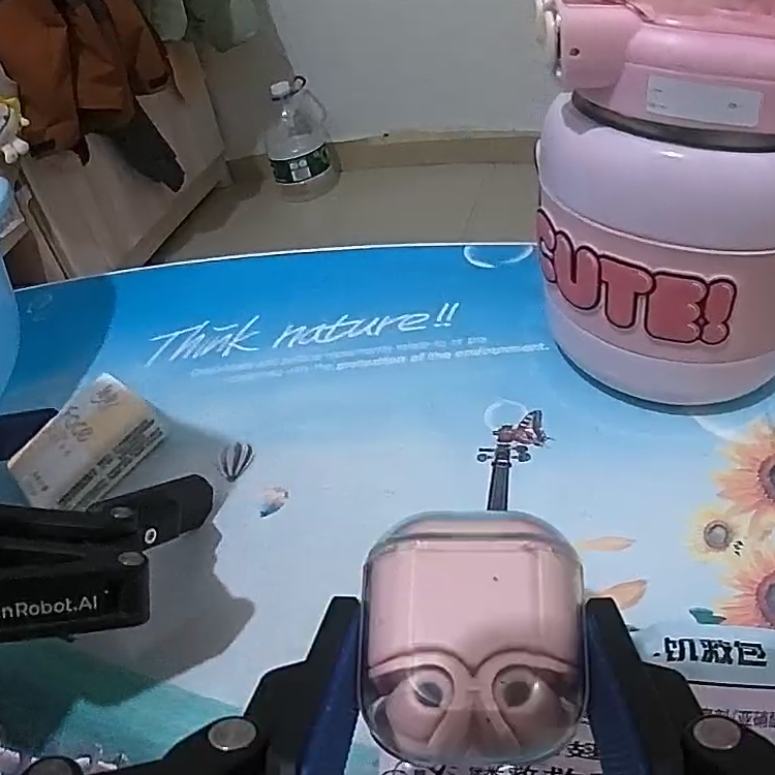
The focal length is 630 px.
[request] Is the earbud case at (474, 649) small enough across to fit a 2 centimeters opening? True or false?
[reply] False.
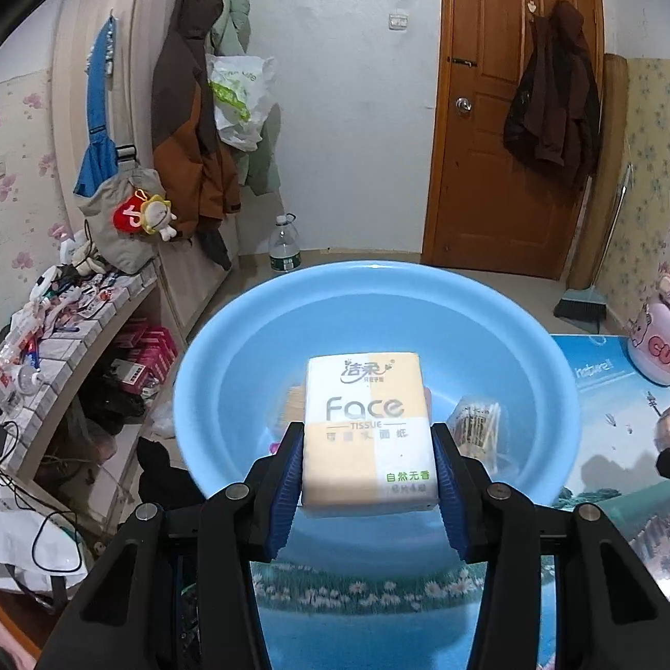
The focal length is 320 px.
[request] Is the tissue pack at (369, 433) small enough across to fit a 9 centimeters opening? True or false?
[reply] True.
